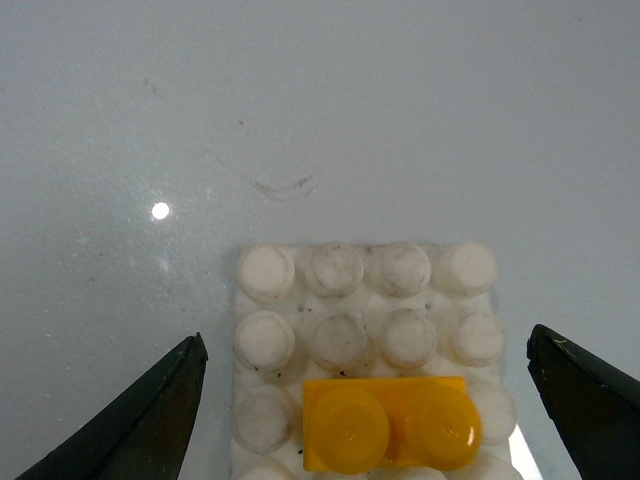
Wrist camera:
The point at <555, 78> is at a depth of 0.236 metres.
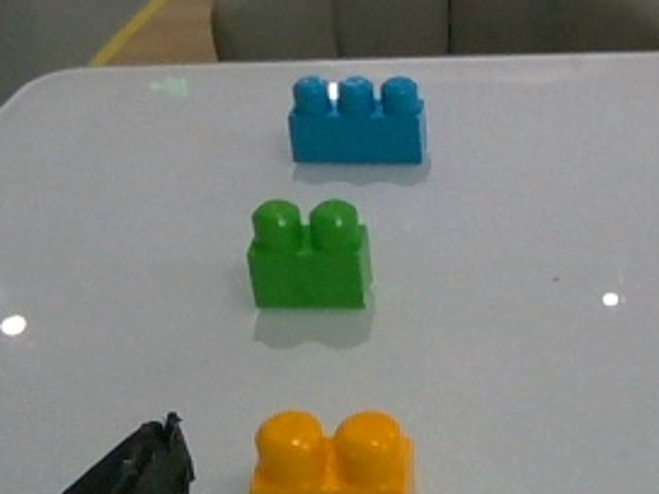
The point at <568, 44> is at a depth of 1.000 metres.
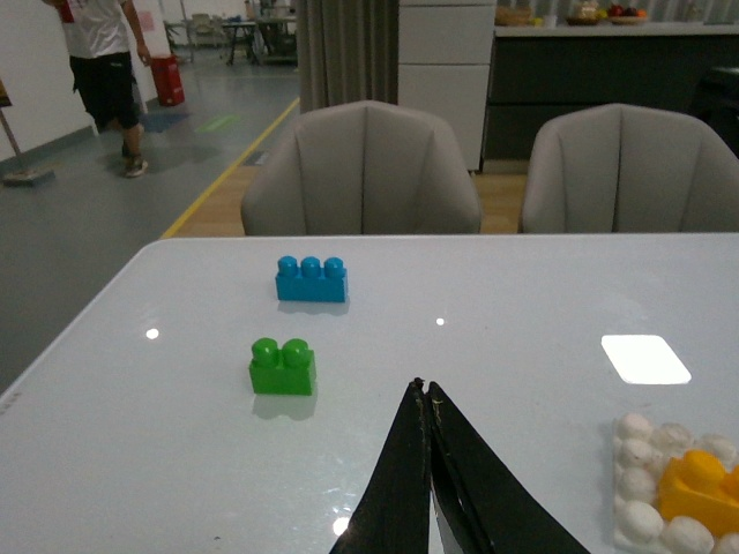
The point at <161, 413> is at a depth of 0.476 metres.
